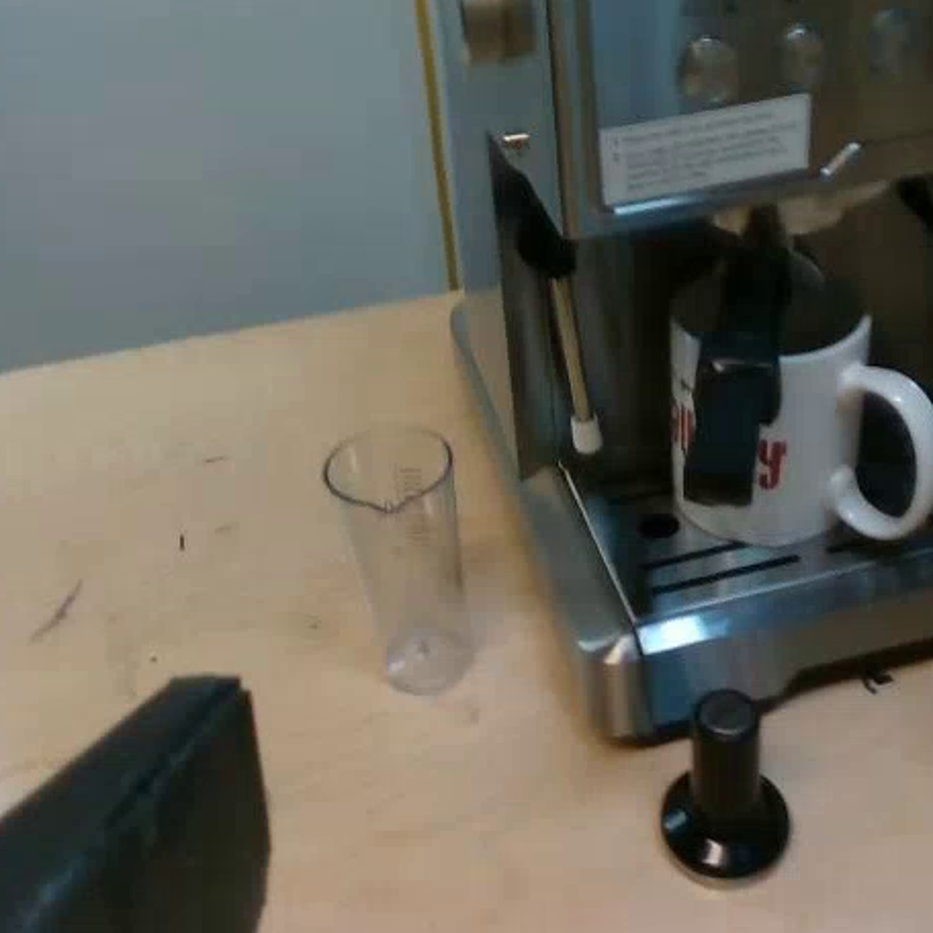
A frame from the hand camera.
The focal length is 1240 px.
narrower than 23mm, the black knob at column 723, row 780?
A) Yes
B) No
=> B
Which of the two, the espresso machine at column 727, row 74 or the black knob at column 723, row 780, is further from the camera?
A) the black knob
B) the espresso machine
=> A
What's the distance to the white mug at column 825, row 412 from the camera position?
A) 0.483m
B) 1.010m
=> A
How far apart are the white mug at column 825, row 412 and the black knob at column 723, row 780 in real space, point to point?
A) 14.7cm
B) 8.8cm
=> A
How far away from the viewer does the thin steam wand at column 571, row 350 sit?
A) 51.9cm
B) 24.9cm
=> A
